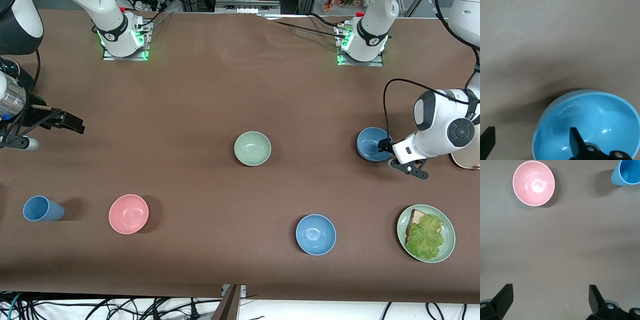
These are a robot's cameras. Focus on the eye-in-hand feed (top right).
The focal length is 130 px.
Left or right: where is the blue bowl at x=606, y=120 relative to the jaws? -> Measured against the claw, the blue bowl at x=606, y=120 lies right.
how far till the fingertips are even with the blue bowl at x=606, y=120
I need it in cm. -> Measured along the approach axis, the fingertips are short of the blue bowl at x=606, y=120 by 2.4 centimeters.
